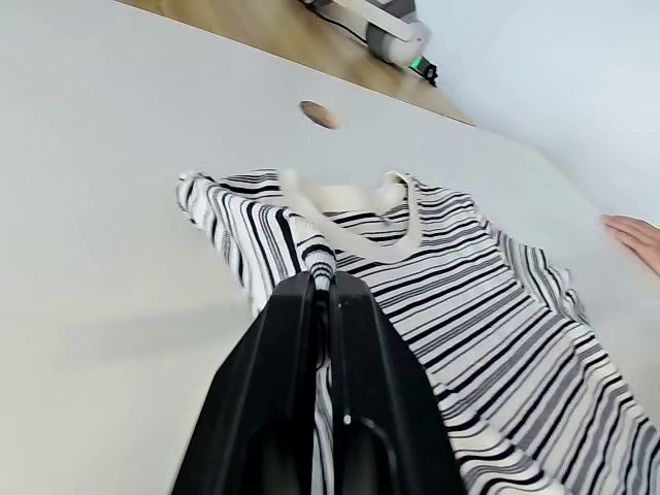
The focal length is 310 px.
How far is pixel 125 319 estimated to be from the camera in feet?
0.439

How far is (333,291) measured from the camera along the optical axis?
0.078 metres

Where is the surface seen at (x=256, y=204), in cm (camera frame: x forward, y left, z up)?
(16.2, 4.1, 3.1)

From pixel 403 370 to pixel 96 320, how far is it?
131mm

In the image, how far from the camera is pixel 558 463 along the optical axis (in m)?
0.183

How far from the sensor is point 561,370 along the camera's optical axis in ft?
0.788

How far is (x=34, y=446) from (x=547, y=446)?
24.8 cm

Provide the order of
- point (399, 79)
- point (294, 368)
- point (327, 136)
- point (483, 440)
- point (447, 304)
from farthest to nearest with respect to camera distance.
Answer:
point (399, 79) → point (327, 136) → point (447, 304) → point (483, 440) → point (294, 368)

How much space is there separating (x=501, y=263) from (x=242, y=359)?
298 millimetres

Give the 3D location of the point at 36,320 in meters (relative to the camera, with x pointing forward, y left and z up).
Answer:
(0.119, 0.115, -0.021)

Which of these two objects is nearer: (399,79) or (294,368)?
(294,368)

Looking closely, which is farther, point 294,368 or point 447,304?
point 447,304

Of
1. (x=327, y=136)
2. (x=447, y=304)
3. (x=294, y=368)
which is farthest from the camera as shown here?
(x=327, y=136)

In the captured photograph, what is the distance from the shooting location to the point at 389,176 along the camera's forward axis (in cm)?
30.5

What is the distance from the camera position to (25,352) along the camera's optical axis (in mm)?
112

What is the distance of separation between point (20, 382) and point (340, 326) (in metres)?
0.121

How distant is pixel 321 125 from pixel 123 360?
28.9 cm

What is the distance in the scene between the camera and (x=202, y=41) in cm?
31.9

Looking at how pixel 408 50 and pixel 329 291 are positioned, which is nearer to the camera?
pixel 329 291

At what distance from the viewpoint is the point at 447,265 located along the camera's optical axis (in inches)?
10.00

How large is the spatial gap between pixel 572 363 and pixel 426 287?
5.64 inches

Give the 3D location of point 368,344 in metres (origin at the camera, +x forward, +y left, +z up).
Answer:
(0.063, -0.007, -0.016)

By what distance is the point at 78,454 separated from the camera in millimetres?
103
